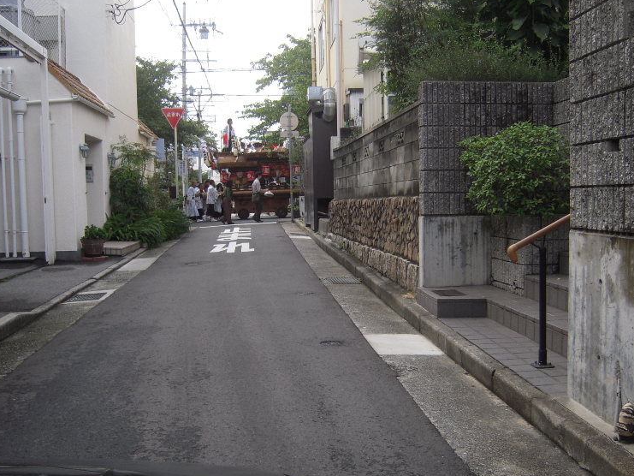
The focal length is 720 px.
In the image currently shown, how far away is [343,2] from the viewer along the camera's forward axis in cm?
2167

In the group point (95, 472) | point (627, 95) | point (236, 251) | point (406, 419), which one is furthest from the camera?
point (236, 251)

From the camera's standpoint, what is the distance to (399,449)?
15.0 ft

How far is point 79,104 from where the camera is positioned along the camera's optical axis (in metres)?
15.5

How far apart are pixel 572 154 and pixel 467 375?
2.26m

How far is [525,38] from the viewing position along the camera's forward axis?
32.2 feet

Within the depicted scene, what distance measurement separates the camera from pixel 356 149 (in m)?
14.4

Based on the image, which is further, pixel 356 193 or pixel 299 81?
pixel 299 81

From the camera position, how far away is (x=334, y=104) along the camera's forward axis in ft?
69.4

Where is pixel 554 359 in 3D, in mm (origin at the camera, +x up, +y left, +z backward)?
(-1042, -2033, -6116)

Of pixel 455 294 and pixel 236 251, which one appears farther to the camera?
pixel 236 251

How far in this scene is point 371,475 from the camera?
4.15 metres

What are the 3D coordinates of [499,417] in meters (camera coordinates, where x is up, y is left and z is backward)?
(-1.30, -1.32, -5.19)

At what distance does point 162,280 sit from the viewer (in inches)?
494

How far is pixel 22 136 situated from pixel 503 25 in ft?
30.5

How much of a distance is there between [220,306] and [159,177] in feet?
37.8

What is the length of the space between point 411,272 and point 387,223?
5.72ft

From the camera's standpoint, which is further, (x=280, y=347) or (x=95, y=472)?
(x=280, y=347)

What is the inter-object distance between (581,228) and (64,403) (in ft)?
13.2

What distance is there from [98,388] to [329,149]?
52.1 feet

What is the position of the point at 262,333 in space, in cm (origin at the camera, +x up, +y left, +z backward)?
(-107, 61, -808)

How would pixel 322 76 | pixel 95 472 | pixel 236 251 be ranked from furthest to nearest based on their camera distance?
pixel 322 76
pixel 236 251
pixel 95 472

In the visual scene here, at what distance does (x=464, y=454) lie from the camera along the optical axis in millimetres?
4497
